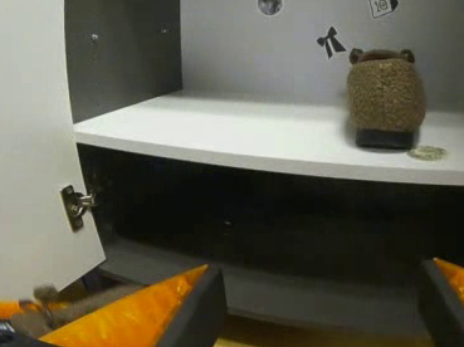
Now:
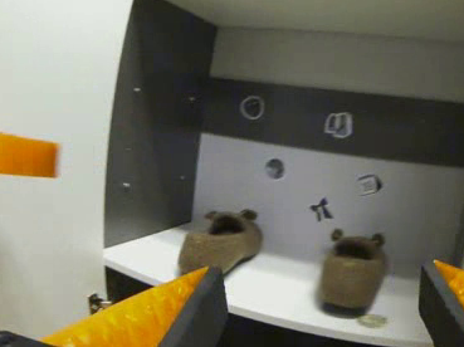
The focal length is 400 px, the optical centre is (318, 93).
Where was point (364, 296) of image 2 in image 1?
[409, 116]
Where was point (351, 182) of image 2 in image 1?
[361, 3]
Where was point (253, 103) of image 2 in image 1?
out of view
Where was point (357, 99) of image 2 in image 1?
out of view
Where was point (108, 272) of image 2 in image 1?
[83, 149]
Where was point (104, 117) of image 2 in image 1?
out of view
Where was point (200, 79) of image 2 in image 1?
out of view
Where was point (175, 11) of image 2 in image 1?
out of view
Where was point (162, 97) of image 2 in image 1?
out of view
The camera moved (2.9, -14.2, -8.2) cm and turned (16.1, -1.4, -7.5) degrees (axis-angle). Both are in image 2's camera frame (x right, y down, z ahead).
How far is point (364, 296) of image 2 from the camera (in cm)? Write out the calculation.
Same point in image 1: (409, 116)
Lens distortion: too large to triangulate
Estimated depth ≈ 40.3 cm
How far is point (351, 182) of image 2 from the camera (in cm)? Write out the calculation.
Same point in image 1: (361, 3)
Lens distortion: too large to triangulate
Estimated depth ≈ 66.3 cm
